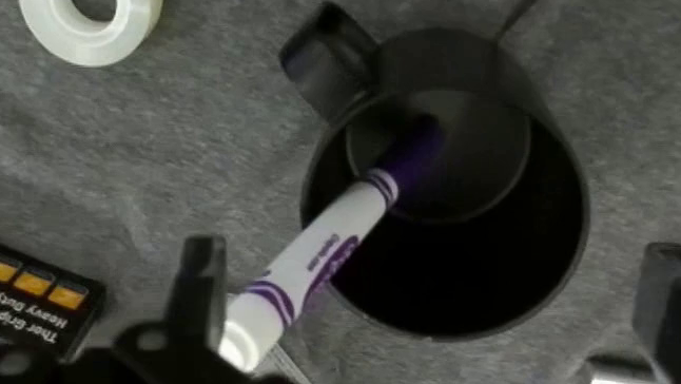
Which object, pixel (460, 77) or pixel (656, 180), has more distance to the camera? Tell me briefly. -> Of the pair pixel (460, 77) and pixel (656, 180), the one farther out is pixel (656, 180).
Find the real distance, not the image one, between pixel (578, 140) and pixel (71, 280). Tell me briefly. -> As the crow flies, pixel (578, 140) to pixel (71, 280) is 0.243 m.
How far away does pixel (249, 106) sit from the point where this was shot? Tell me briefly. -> Pixel (249, 106) has a depth from the camera of 0.334 m.
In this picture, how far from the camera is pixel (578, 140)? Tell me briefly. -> The distance from the camera to pixel (578, 140) is 0.332 m.
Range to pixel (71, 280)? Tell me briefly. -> From the lens, pixel (71, 280) is about 0.371 m away.
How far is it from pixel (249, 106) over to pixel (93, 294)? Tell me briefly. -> The distance from pixel (249, 106) to pixel (93, 294) is 0.123 m.
